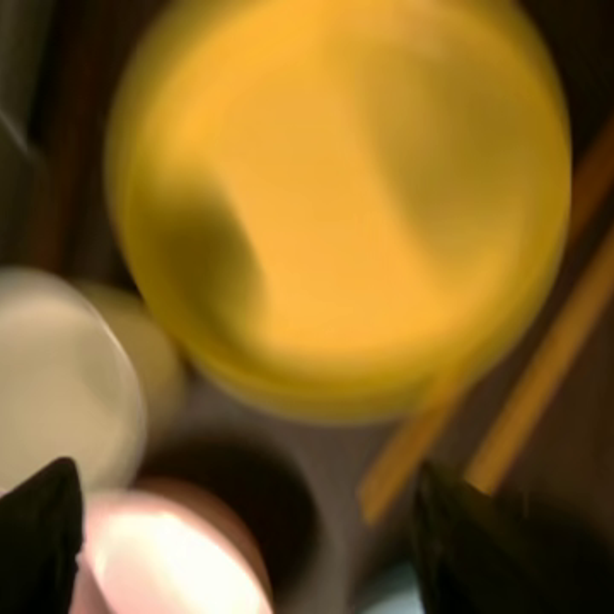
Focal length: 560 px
Operator: What horizontal-and-vertical displacement aligns the gripper with the yellow plate at [338, 162]? Roughly is fine.
Robot: Right: 4 cm; up: 3 cm
